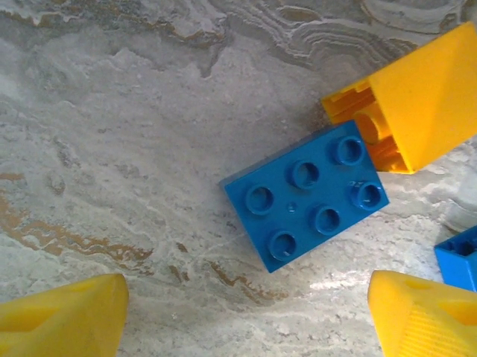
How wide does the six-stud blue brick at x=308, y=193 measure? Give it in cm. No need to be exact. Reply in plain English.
3 cm
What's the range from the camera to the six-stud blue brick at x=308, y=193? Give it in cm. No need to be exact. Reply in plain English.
Estimated at 9 cm.
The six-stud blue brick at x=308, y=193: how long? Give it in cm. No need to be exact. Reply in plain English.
Roughly 5 cm at its longest.
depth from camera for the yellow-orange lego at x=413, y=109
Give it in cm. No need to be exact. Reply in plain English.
8 cm, roughly.
